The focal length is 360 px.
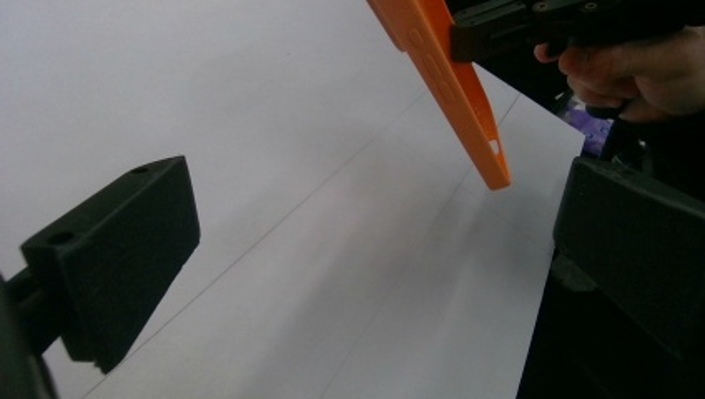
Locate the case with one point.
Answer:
[453,88]

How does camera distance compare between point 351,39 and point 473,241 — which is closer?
point 473,241

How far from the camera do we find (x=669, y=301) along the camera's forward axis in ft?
0.21

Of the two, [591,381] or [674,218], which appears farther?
[591,381]

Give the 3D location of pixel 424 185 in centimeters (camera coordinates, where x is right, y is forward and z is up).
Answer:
(6.7, 33.5, 1.3)

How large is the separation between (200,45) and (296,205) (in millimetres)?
194

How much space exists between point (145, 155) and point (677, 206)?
0.925ft

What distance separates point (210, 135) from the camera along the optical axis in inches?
11.18

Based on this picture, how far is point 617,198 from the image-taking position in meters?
0.07

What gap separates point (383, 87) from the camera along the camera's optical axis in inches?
15.93

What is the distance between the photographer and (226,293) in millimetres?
219

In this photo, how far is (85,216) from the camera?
6.1 centimetres

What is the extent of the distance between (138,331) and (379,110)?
1.109ft

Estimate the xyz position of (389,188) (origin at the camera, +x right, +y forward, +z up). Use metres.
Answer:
(0.032, 0.317, 0.010)

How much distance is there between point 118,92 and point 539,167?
0.43m

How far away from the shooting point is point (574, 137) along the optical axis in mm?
491

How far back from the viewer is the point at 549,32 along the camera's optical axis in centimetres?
19.1

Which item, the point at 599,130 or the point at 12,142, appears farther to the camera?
the point at 599,130
